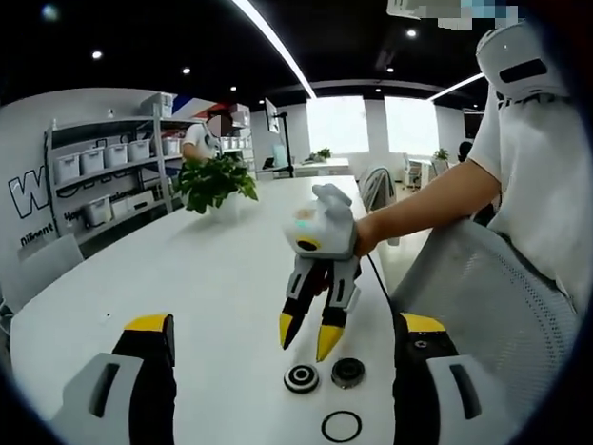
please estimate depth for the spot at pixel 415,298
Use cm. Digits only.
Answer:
27.4
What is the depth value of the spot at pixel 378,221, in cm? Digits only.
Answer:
30.7
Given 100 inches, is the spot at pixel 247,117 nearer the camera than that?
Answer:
no
